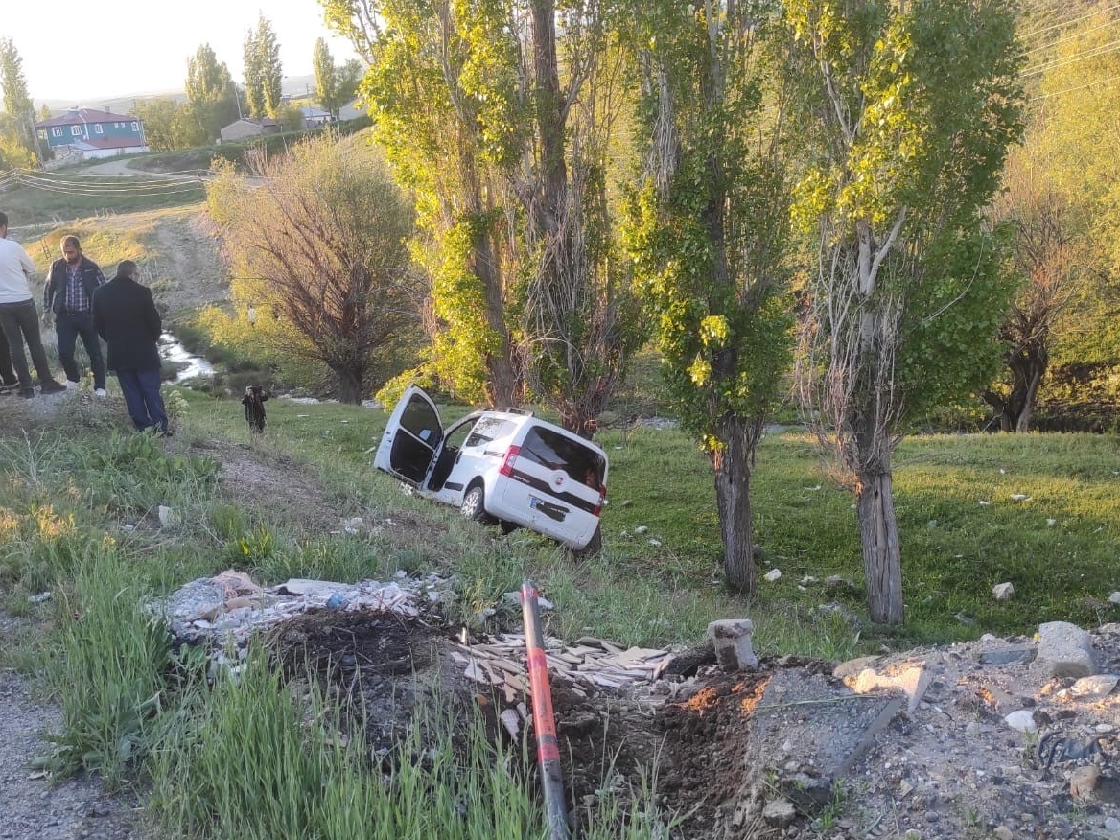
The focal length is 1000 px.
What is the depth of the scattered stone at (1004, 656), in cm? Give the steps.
Edges: (979, 657), (1035, 652)
Physical span ~ 32.8 cm
Span in pixels = sqrt((1035 - 979)**2 + (657 - 652)**2) = 56 px
Distance = focal length * physical span / span in pixels = 1000 * 32.8 / 56 = 585.7 cm
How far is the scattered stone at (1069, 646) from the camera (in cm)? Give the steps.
Edges: (1037, 649), (1092, 649)
Physical span ~ 29.8 cm
Span in pixels = 1092 - 1037 = 55 px
Distance = focal length * physical span / span in pixels = 1000 * 29.8 / 55 = 541.8 cm
